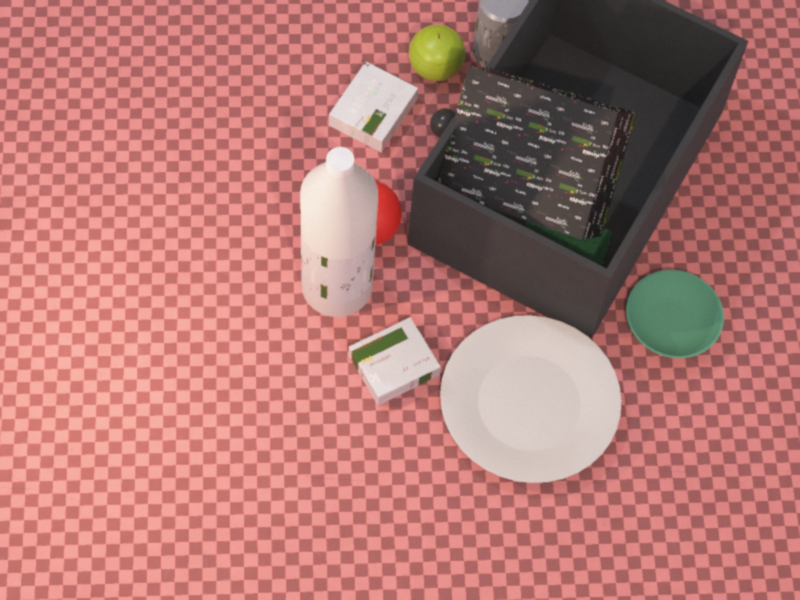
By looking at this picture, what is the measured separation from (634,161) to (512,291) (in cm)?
25.8

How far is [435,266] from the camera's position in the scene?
2388mm

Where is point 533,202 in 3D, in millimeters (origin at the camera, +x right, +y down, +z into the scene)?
(157, -114, 2241)

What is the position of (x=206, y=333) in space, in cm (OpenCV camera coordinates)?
(-23.6, 4.1, 233.5)

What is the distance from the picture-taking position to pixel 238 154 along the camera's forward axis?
2446mm

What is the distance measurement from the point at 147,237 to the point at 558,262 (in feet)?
1.726

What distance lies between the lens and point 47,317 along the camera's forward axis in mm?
2335

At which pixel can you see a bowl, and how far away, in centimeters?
[675,314], 236.7 centimeters

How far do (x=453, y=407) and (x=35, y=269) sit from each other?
0.546 meters

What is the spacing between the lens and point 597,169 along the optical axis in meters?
2.200

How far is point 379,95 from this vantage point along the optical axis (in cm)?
245.9

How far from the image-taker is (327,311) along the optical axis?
2341 millimetres

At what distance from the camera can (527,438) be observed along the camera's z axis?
7.504 ft

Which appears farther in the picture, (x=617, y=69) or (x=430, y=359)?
(x=617, y=69)

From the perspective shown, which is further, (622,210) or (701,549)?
(622,210)

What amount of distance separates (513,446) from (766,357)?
339 millimetres

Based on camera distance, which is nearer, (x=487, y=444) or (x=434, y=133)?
(x=487, y=444)

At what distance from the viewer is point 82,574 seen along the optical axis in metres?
2.196
